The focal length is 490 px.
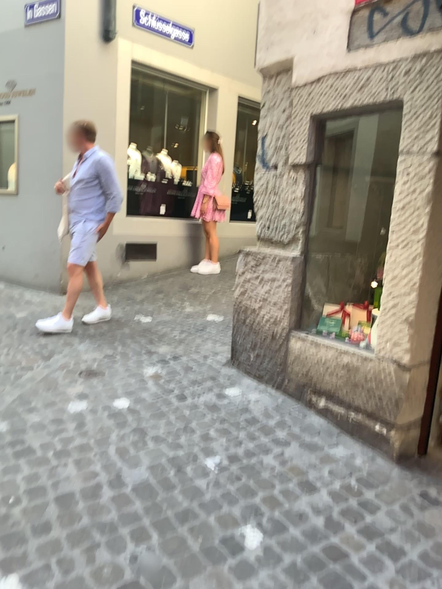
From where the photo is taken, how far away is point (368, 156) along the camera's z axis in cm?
284

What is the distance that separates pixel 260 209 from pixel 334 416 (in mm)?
1374

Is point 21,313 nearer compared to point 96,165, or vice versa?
point 96,165

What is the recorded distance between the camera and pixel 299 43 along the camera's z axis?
2.79m

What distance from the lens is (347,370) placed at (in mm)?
2629

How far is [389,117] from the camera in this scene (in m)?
2.67

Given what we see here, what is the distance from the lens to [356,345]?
9.63ft

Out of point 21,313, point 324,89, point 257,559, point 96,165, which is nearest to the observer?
point 257,559

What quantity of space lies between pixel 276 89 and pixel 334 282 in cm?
125

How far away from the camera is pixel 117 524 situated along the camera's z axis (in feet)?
6.12

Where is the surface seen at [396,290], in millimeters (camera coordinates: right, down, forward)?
(844, -14, 2375)

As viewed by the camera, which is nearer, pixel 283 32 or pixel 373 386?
pixel 373 386

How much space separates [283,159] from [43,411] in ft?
6.61

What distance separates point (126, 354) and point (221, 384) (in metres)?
0.84

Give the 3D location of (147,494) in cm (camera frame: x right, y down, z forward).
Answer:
(-31, 84, 205)

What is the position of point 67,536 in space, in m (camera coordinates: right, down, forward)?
(-0.57, 0.89, 1.79)

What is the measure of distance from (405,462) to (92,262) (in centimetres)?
292

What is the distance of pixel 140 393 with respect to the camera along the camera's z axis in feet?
9.72

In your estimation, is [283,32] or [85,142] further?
[85,142]

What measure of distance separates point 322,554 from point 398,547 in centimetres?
32

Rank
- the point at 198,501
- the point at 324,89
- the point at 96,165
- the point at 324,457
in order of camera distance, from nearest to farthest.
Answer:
the point at 198,501
the point at 324,457
the point at 324,89
the point at 96,165

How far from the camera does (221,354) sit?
367 centimetres

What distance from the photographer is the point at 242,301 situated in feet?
10.9
